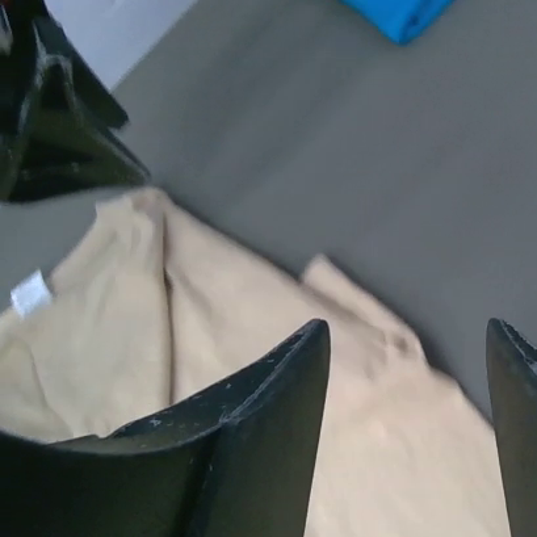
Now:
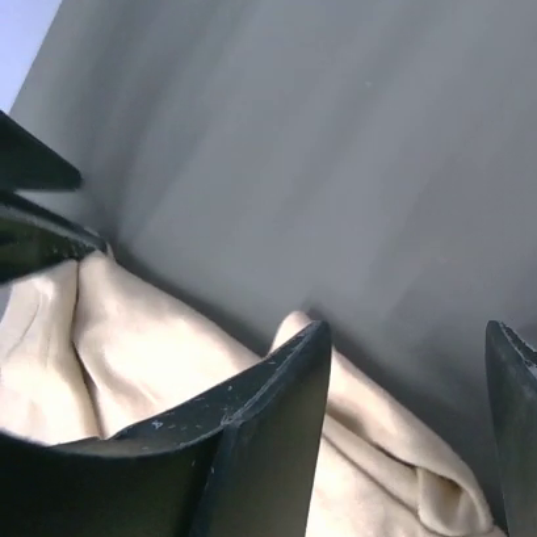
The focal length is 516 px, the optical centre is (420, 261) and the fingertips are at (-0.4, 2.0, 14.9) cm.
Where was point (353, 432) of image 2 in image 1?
[350, 317]
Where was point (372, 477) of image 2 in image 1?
[360, 337]
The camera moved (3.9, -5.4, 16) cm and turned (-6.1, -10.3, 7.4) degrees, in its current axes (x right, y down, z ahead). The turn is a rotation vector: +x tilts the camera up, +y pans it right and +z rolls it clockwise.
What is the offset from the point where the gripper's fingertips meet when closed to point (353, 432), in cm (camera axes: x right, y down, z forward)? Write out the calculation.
Same point in image 1: (350, 317)
Lens distortion: small
With the camera's turn undone = (350, 317) rotated by (6.1, 10.3, -7.4) degrees = (447, 264)
Disparity in y = 264 - 432 = -168 px
Pixels from centre = 264 - 261 = 3 px
Depth = (focal length * move down - pixels from centre * move ahead) / disparity = (516 * (-5.4) - 3 * 16) / (-168) = (-2786.4 - 48) / (-168) = -2834.4 / (-168) = 16.9 cm
Right of the camera = (x - centre x) * depth / focal length = (353 - 420) * 16.9 / 516 = -2.2 cm
Down from the camera = (y - centre y) * depth / focal length = (432 - 261) * 16.9 / 516 = 5.6 cm
From the fingertips = (right, down, depth) - fingertips = (-2.2, 5.6, 16.9) - (-0.4, 2.0, 14.9) = (-1.8, 3.6, 2.0) cm
Between the fingers? no
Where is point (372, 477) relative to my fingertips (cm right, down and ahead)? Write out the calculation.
Same point in image 1: (360, 337)
Lens distortion: small
With the camera's turn undone = (360, 337) rotated by (6.1, 10.3, -7.4) degrees = (460, 282)
Disparity in y = 282 - 477 = -195 px
Pixels from centre = 282 - 261 = 21 px
Depth = (focal length * move down - pixels from centre * move ahead) / disparity = (516 * (-5.4) - 21 * 16) / (-195) = (-2786.4 - 336) / (-195) = -3122.4 / (-195) = 16.0 cm
Right of the camera = (x - centre x) * depth / focal length = (372 - 420) * 16.0 / 516 = -1.5 cm
Down from the camera = (y - centre y) * depth / focal length = (477 - 261) * 16.0 / 516 = 6.7 cm
From the fingertips = (right, down, depth) - fingertips = (-1.5, 6.7, 16.0) - (-0.4, 2.0, 14.9) = (-1.1, 4.7, 1.1) cm
Between the fingers? no
